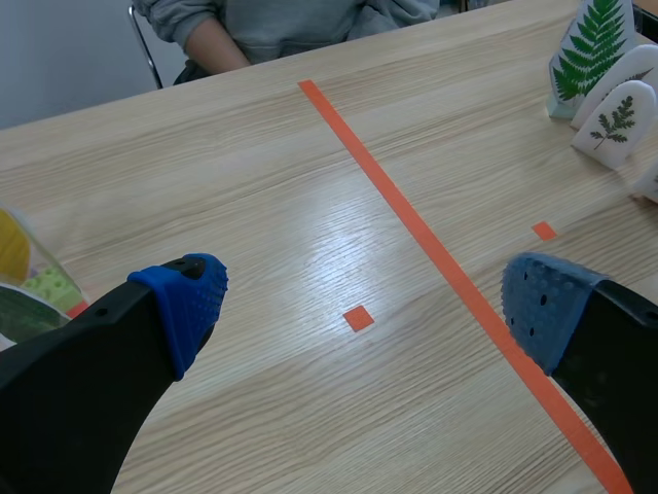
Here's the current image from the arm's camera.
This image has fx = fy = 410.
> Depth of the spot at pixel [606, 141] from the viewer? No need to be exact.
That's 44 centimetres.
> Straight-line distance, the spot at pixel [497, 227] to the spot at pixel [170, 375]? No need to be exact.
Somewhere around 37 centimetres.
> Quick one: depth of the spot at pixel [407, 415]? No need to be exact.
It's about 31 centimetres away.
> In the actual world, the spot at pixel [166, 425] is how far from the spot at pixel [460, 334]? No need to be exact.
Straight line: 24 centimetres.
